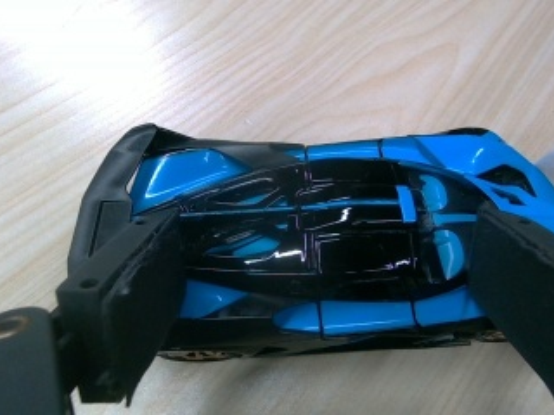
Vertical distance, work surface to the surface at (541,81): 0.0 centimeters
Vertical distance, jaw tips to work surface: 2.2 centimeters
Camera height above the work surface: 12.4 centimeters
